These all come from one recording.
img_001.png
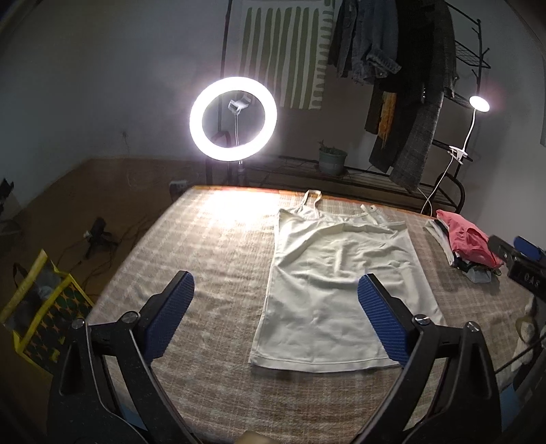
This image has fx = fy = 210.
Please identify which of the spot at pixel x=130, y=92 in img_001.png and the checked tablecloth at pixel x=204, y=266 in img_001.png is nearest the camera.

checked tablecloth at pixel x=204, y=266 in img_001.png

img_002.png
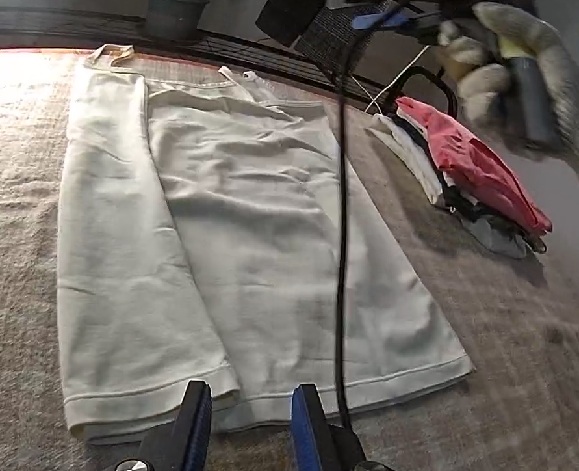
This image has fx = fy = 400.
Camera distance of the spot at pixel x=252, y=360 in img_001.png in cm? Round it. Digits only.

24

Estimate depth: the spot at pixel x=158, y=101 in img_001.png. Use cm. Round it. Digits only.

146

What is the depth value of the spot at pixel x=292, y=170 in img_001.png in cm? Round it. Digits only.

104

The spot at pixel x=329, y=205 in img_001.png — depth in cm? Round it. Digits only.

61

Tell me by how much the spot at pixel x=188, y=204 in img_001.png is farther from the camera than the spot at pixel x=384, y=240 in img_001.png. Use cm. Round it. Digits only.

12

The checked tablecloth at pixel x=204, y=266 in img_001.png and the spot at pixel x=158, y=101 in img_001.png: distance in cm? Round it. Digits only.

177

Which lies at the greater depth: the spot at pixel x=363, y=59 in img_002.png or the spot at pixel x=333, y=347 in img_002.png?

spot at pixel x=363, y=59 in img_002.png

